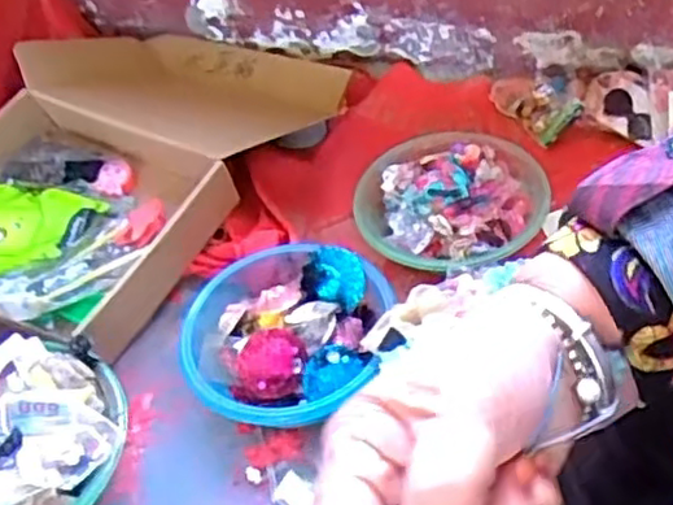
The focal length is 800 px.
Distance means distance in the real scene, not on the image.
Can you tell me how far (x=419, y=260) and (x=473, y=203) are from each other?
0.101 m

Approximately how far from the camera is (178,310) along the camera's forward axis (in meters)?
1.014

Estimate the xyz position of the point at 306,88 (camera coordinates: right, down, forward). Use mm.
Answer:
(-43, -255, 1245)

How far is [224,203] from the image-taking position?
1.036 meters

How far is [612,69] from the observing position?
1152 millimetres

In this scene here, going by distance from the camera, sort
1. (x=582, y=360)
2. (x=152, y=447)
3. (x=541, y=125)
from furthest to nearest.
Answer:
(x=541, y=125), (x=152, y=447), (x=582, y=360)

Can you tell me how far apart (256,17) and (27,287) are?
57.6 cm

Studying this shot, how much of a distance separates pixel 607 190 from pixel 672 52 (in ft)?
3.082

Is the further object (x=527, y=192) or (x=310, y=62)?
(x=310, y=62)

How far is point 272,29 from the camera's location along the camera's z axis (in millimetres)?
1316

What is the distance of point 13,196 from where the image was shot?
1.099 meters

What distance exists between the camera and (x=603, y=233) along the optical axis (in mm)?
288

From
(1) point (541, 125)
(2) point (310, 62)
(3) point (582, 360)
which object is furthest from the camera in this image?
(2) point (310, 62)

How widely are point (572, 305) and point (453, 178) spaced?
2.296ft

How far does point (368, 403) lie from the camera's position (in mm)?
260

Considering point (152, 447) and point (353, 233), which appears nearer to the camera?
point (152, 447)

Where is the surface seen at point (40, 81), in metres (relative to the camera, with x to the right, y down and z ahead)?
(-0.391, -0.233, 1.132)

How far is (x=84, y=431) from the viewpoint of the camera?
2.622ft

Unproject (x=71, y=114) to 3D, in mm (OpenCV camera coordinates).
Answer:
(-362, -194, 1171)

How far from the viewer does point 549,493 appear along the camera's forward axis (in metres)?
0.256

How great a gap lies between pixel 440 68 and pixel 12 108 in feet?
2.026

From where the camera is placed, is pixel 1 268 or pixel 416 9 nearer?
pixel 1 268

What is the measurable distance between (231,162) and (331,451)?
2.614 ft
